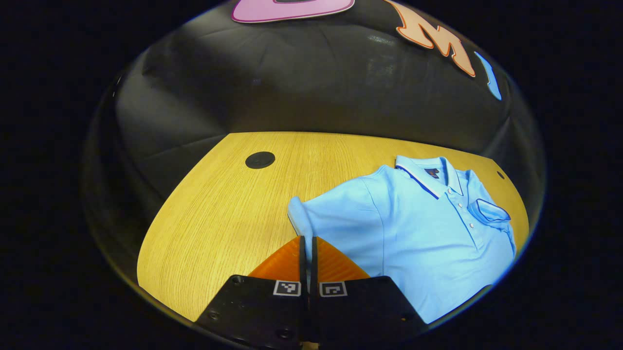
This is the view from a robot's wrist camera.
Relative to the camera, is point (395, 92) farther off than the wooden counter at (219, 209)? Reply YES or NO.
YES
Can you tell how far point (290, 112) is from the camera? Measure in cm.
It's 30.9 cm away.
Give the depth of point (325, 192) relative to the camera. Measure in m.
0.200 m from the camera.
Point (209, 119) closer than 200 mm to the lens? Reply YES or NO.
NO
